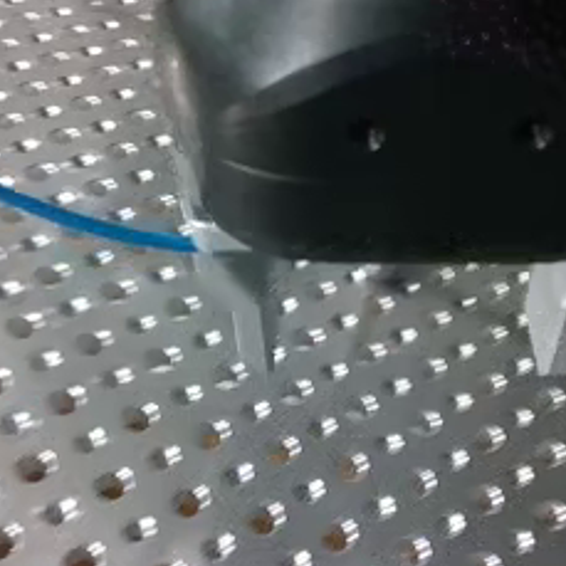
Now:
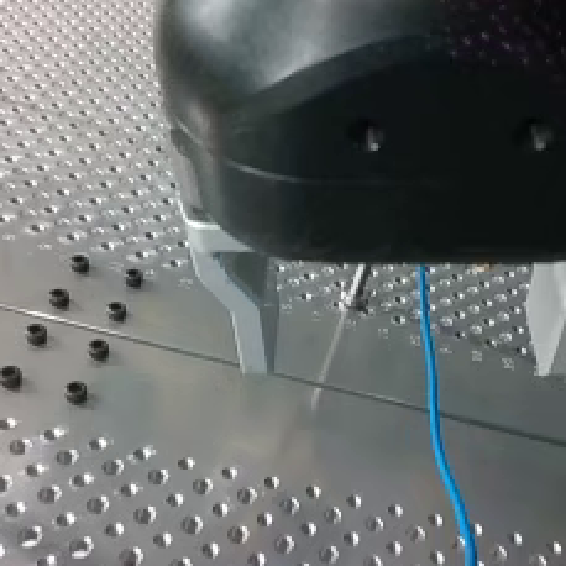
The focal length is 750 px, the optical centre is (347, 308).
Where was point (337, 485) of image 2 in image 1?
hidden
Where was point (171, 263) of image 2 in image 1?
out of view
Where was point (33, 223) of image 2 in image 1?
out of view
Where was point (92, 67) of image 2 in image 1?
out of view
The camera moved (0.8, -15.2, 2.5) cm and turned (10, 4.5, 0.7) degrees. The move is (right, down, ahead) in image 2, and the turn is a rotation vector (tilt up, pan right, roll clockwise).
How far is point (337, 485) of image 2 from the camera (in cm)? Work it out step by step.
Same point in image 1: hidden, so can't triangulate
Depth by eye ≈ 35.8 cm
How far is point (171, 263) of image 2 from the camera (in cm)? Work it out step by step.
Same point in image 1: out of view, so can't triangulate
Depth by eye ≈ 44.8 cm
